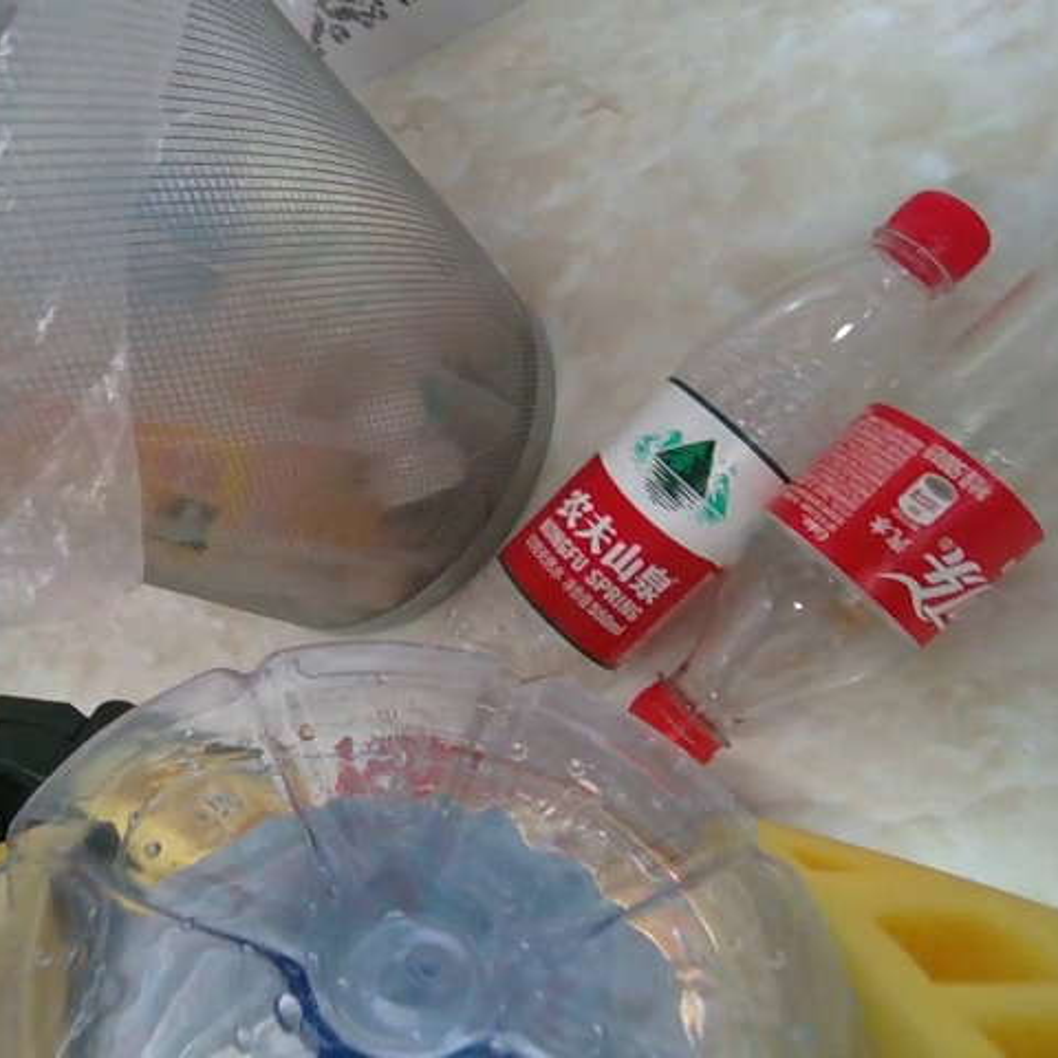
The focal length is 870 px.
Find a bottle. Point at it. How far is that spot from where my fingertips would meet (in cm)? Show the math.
Where the fingertips would meet: pixel (412, 865), depth: about 9.3 cm
Bottle: pixel (946, 479), depth: about 23.6 cm
Forward = object depth - fingertip depth = 23.6 - 9.3 = 14.3 cm
Right of the fingertips: about 14.8 cm
Down from the fingertips: about -5.1 cm
Straight-line distance = sqrt(forward^2 + right^2 + down^2) = sqrt(14.3^2 + 14.8^2 + (-5.1)^2) = 21.2 cm
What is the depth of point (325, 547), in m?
0.360
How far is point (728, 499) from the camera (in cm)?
28.6
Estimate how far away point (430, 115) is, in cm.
55.9
